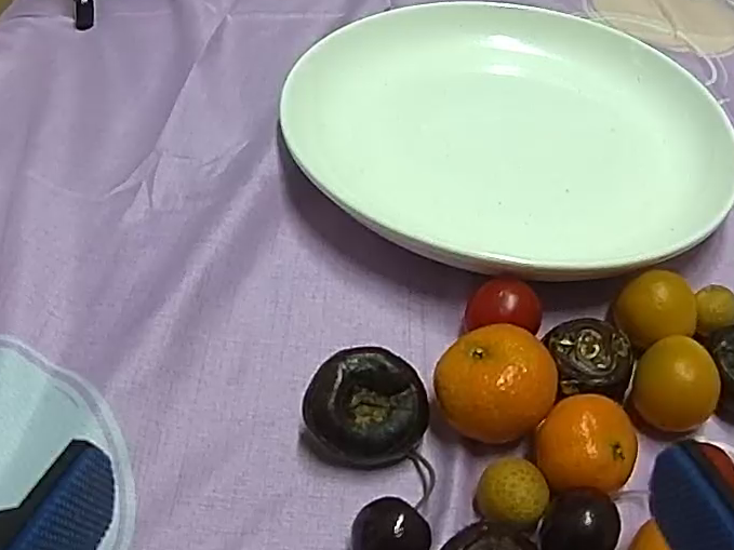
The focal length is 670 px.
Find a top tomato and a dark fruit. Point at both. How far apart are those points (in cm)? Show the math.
Top tomato: at (502, 303), depth ≈ 25.9 cm
Dark fruit: at (364, 405), depth ≈ 22.7 cm
Difference in the image plane ≈ 6.3 cm
Depth difference = 25.9 - 22.7 = 3.2 cm
Distance = sqrt(difference in the image plane^2 + depth difference^2) = sqrt(6.3^2 + 3.2^2) = 7.1 cm
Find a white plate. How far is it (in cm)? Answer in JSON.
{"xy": [490, 136], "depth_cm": 37.1}
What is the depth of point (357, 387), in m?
0.227
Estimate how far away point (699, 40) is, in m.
0.490
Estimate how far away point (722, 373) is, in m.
0.240
